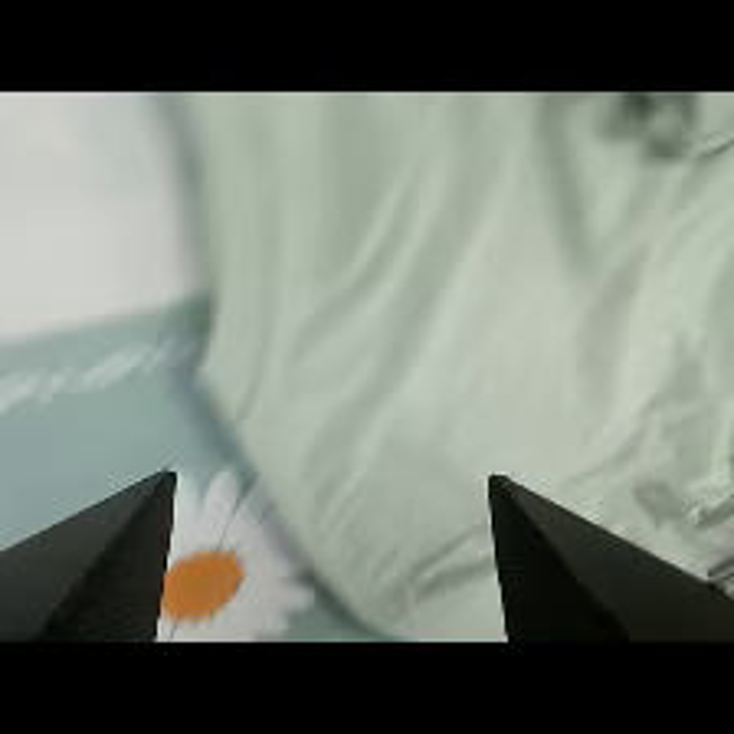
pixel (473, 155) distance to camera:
0.312 metres
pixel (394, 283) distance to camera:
0.316 metres
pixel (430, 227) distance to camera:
0.314 metres
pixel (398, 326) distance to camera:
0.326 metres
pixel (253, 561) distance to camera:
0.338 metres
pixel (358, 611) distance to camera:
0.389 metres
